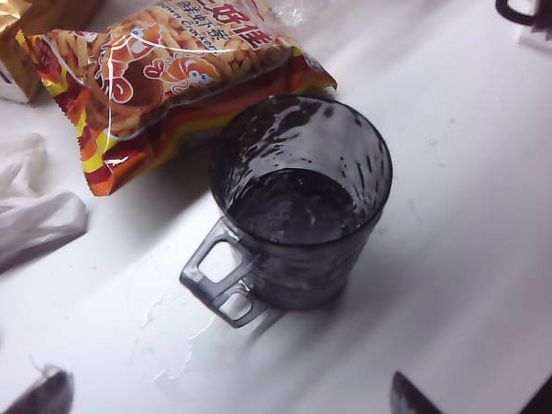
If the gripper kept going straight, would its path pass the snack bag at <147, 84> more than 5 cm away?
Yes
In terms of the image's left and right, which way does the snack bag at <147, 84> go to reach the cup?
Right
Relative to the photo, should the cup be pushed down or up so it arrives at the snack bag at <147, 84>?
Up
